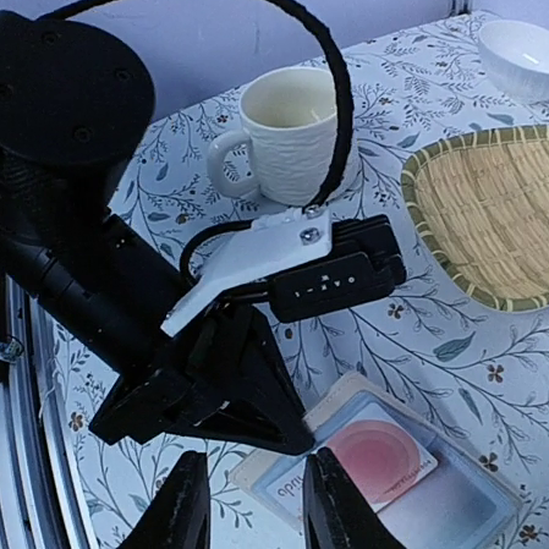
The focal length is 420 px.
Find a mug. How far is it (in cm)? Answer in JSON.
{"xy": [289, 133], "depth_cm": 29.5}
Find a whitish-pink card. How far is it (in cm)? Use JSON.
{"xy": [378, 457], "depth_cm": 19.4}
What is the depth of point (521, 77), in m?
0.332
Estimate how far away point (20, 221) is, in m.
0.120
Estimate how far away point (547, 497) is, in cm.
18.9
